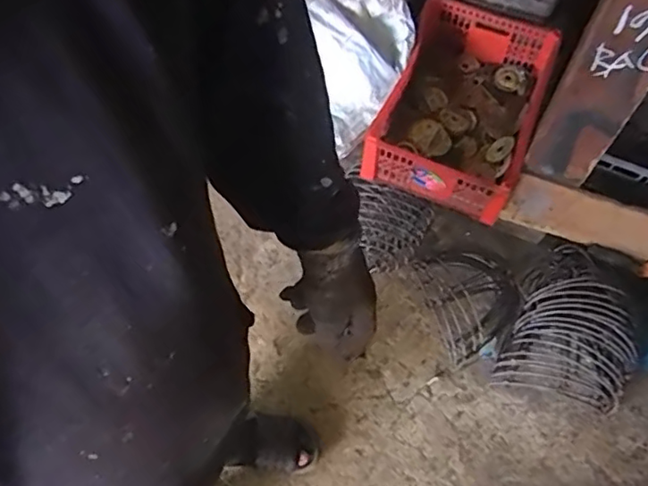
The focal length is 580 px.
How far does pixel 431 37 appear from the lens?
1.35 m

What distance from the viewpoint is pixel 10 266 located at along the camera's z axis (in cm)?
22.1

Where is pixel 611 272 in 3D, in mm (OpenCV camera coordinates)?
(621, 63, 1212)

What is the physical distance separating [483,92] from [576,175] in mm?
339

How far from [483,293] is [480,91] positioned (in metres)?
0.47

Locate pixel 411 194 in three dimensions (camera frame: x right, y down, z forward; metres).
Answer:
(0.197, -0.106, 1.279)

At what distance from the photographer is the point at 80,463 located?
27.0cm

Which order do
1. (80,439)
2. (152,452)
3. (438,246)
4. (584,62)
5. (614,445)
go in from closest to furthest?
(80,439), (152,452), (584,62), (614,445), (438,246)

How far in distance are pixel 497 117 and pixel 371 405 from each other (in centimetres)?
69.4

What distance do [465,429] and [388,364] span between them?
8.40 inches

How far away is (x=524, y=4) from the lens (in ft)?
4.24

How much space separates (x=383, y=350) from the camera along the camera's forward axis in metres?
1.28

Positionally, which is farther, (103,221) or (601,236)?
(601,236)

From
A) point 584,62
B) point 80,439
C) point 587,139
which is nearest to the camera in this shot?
point 80,439

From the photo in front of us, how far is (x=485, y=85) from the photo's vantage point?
4.449 feet

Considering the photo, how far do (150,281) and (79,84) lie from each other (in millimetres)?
93

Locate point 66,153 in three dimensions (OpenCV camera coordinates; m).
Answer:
(-0.091, -0.032, 0.216)

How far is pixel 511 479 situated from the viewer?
3.826 feet

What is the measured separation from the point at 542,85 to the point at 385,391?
0.78m

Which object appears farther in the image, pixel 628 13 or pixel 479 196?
pixel 479 196

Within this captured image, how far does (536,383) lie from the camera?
3.798 feet

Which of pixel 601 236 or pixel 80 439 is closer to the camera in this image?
pixel 80 439

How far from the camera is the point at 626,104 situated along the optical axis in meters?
0.93
